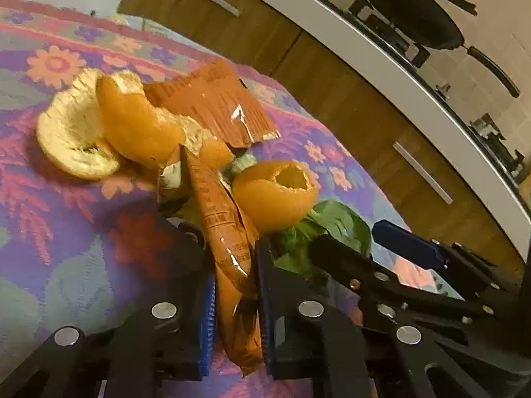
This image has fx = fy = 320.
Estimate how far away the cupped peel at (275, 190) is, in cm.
17.1
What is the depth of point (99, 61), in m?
0.233
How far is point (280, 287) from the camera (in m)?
0.091
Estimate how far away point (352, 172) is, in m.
0.320
